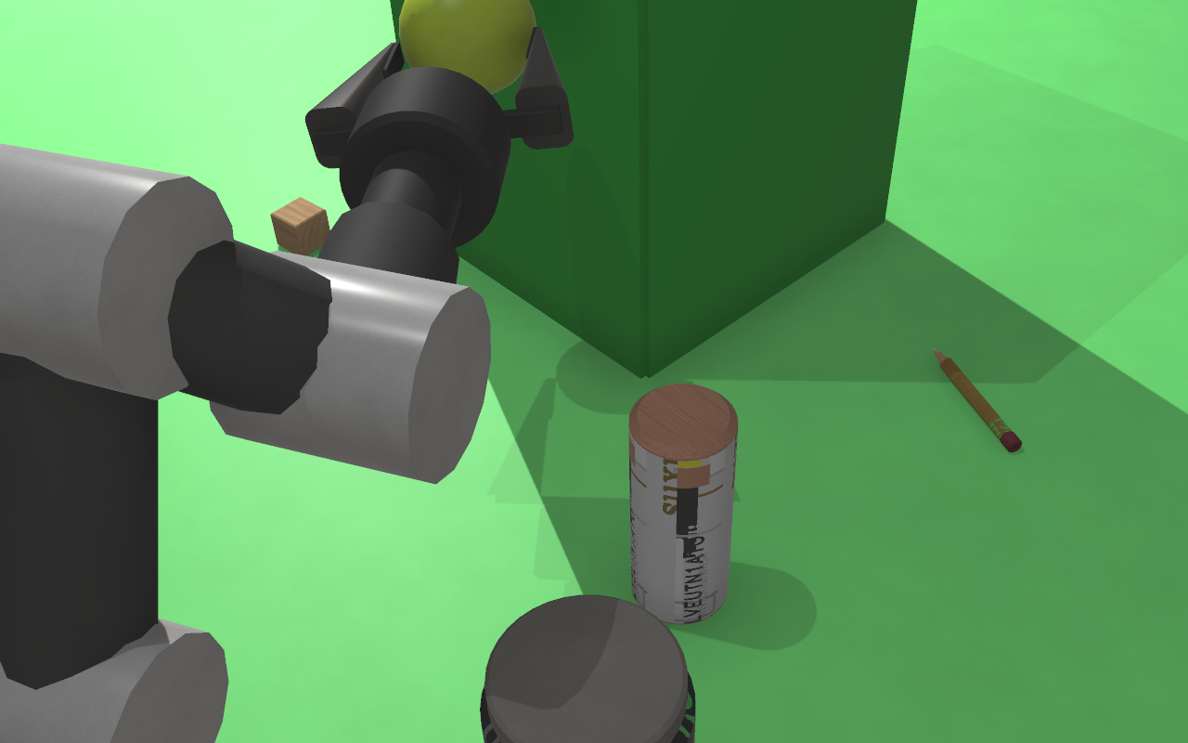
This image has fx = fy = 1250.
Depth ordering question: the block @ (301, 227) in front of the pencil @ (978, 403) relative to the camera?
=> no
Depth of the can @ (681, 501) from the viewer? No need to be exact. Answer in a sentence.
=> Relative to the camera, the can @ (681, 501) sits at a depth of 60cm.
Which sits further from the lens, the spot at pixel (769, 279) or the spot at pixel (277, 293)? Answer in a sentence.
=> Of the spot at pixel (277, 293) and the spot at pixel (769, 279), the one farther from the camera is the spot at pixel (769, 279).
